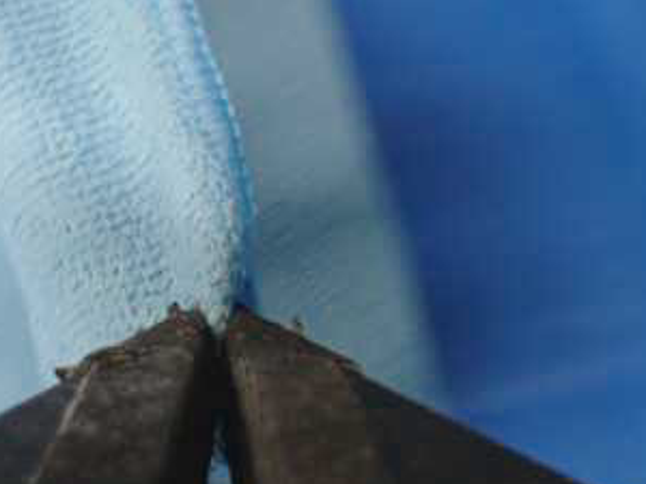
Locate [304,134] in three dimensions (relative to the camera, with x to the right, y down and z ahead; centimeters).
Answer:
(-0.4, -2.3, 29.5)

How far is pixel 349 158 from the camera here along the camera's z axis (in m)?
0.29

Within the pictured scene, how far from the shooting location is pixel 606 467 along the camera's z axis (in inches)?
11.07

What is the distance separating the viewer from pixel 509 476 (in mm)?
96

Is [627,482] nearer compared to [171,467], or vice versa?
[171,467]

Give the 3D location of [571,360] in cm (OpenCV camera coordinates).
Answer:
(5.0, 2.4, 28.8)

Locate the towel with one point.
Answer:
[67,78]

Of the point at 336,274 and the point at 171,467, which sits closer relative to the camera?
the point at 171,467

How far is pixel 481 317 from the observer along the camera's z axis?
0.29m

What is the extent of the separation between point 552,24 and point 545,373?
78 millimetres

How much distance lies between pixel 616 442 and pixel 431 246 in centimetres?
5.4

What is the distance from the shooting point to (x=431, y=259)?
29.1 centimetres

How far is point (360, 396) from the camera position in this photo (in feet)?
0.39

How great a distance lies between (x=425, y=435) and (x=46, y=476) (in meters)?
0.03

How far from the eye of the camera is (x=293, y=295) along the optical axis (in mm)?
280

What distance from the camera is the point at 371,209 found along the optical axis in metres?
0.29

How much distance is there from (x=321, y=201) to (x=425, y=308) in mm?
31
